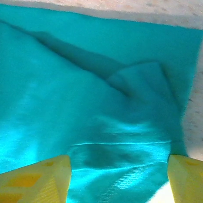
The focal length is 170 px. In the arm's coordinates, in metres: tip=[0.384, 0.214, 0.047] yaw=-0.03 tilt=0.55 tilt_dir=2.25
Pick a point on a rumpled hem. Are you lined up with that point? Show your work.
Rumpled hem: at (120, 155)
Spot straight below the gripper: (124, 157)
Offset right in the picture ≈ -0.003 m
Offset up in the picture ≈ 0.001 m
Picture right, in the arm's axes = (cos(yaw), sin(yaw)) = (cos(-0.03), sin(-0.03)) = (1.000, -0.030)
Picture up, in the arm's axes = (-sin(yaw), cos(yaw)) = (0.030, 1.000)
Move = offset right × picture right + offset up × picture up = -0.003 × (1.000, -0.030) + 0.001 × (0.030, 1.000) = (-0.003, 0.001) m
New position = tip + move = (0.384, 0.214) + (-0.003, 0.001) = (0.381, 0.215) m
Length of the move = √((-0.003)² + 0.001²) = 0.003 m
Lined up (within 0.02 m)? 0.003 < 0.02, so yes
